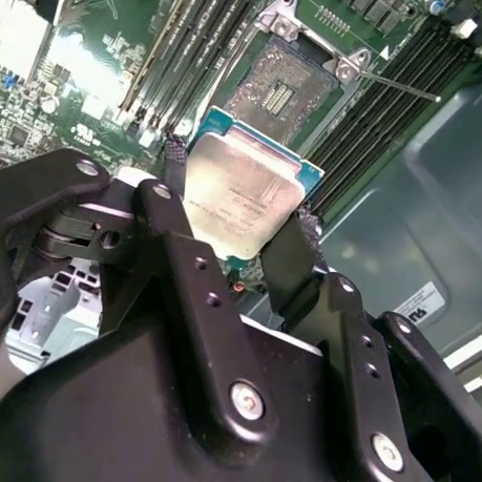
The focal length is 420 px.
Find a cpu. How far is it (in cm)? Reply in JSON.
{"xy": [244, 193], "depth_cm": 14.4}
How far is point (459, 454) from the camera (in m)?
0.08
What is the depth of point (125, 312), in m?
0.09
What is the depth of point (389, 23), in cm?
23.0
